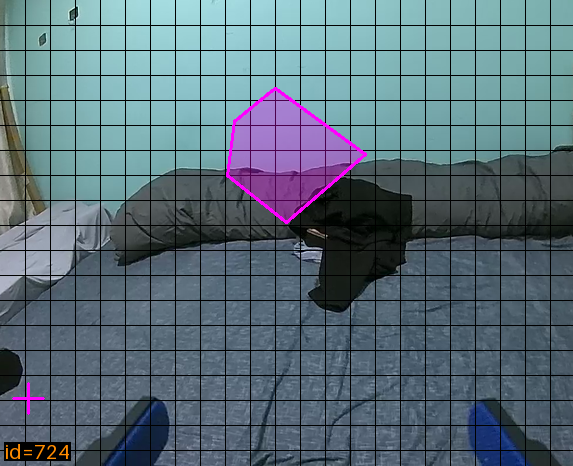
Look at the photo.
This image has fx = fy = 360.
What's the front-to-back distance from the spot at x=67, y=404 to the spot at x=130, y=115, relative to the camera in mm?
About 983 millimetres
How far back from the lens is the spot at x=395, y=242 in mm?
About 993 millimetres
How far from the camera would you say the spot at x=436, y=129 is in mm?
About 1246 millimetres
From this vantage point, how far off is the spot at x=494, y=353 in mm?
About 539 millimetres
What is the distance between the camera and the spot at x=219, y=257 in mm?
About 1116 millimetres
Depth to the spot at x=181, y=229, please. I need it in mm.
About 1190 millimetres
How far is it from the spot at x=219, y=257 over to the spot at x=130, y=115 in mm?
About 962 millimetres
